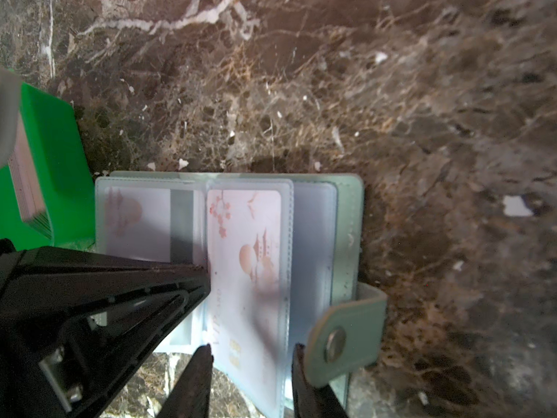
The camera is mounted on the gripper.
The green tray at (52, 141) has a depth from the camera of 162 mm.
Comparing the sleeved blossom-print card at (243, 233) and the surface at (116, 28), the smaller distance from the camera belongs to the sleeved blossom-print card at (243, 233).
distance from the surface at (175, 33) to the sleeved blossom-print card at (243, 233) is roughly 125 mm
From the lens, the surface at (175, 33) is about 148 mm away.
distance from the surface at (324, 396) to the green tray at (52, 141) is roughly 221 mm
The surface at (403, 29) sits 102 mm from the camera.
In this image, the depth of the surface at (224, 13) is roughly 133 mm.
